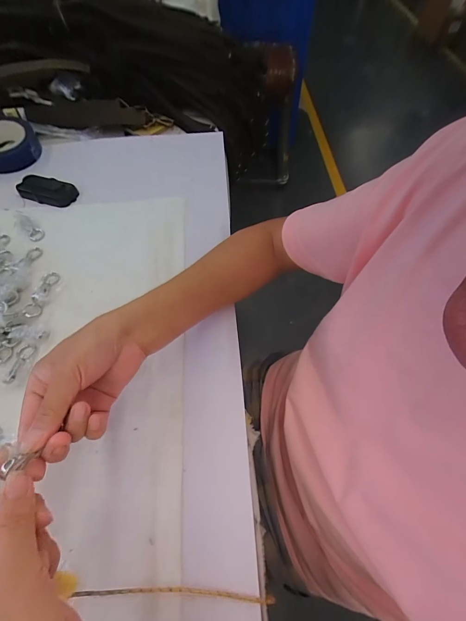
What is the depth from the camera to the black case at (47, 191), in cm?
54.5
